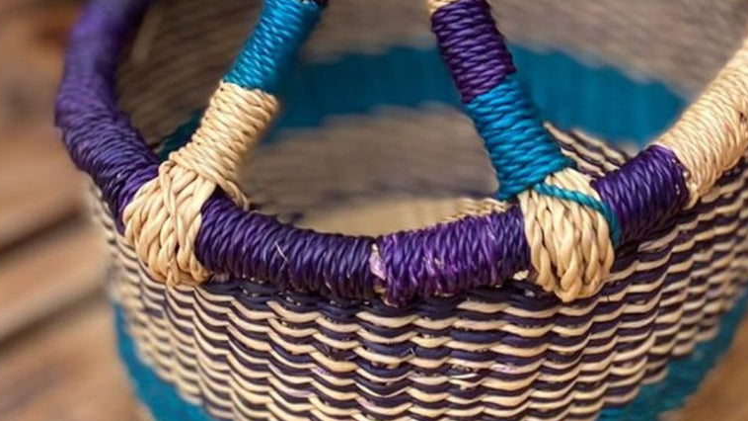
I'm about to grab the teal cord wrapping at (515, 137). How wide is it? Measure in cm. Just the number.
2.1
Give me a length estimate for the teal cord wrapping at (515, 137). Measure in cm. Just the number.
3.7
